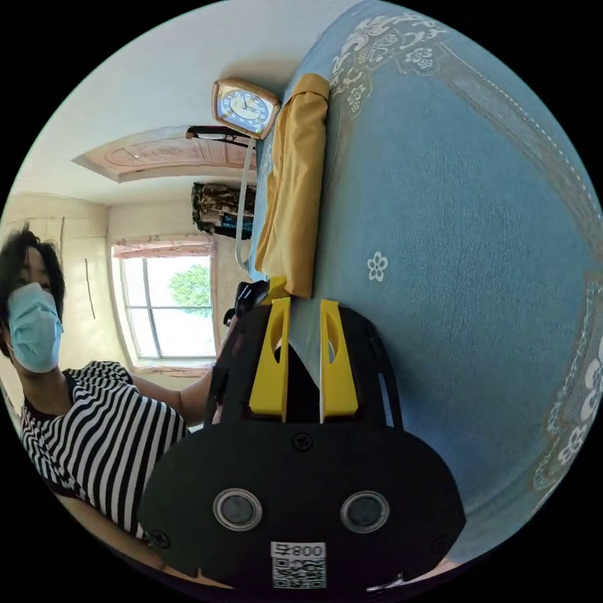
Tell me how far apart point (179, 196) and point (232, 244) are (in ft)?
4.57

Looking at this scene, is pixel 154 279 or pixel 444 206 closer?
pixel 444 206

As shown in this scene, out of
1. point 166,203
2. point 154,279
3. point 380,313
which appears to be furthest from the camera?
point 154,279

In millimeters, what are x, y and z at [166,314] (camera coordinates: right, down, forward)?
(-3088, 167, 3313)

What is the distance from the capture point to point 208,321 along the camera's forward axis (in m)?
3.75

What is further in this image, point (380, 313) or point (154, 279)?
point (154, 279)

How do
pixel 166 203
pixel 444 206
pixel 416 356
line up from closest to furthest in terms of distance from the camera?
pixel 444 206 < pixel 416 356 < pixel 166 203

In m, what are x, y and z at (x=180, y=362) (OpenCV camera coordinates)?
(-3.013, 1.374, 3.622)

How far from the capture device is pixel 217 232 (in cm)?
268.1

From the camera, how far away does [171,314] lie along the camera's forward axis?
11.043 feet

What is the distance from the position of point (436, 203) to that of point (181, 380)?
16.413ft

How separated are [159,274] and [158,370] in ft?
7.53

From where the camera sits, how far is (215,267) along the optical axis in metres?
3.20

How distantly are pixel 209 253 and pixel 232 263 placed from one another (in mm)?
491

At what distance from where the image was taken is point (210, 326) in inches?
149.43

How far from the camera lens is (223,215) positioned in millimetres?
2180

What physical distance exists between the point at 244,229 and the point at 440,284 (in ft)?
9.84

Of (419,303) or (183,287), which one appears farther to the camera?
(183,287)

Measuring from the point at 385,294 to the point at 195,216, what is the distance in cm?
288.4

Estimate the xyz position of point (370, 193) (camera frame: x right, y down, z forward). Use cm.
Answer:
(5.9, -9.8, 12.6)

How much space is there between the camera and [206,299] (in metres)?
3.54

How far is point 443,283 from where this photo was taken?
8.7 centimetres

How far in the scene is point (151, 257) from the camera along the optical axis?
8.587ft
